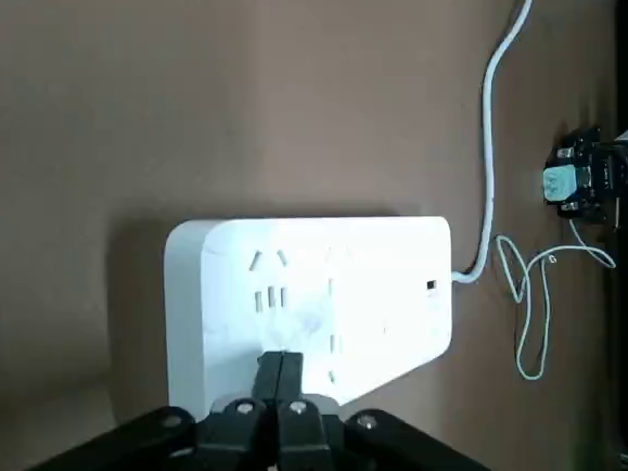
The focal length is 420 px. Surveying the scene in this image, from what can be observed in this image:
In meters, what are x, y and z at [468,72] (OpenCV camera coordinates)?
(0.132, -0.141, 0.363)

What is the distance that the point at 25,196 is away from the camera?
0.12m

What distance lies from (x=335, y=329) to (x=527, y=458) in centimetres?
44.3

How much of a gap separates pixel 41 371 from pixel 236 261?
0.226 feet

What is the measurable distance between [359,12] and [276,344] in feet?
0.65

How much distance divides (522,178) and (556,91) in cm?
21.0

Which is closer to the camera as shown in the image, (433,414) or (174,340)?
(174,340)

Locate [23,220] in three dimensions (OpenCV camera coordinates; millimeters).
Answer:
(-87, -4, 123)

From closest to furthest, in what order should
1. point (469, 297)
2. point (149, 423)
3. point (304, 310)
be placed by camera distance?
point (149, 423) → point (304, 310) → point (469, 297)

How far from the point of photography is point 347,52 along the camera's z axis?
0.786ft

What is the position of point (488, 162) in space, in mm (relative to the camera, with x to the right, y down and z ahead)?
(160, -67, 387)

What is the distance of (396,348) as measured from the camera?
0.22 metres

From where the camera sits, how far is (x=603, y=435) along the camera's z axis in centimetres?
86.7

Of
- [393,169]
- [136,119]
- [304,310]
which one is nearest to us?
[136,119]

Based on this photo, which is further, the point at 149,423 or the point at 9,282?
the point at 9,282

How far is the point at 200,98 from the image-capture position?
168 millimetres

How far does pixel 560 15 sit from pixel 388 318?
60.8 centimetres

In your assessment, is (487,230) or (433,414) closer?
(433,414)

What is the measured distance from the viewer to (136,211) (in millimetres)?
149

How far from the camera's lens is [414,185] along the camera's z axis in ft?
0.97

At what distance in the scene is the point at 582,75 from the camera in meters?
0.72

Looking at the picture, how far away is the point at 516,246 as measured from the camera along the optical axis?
45.8 cm
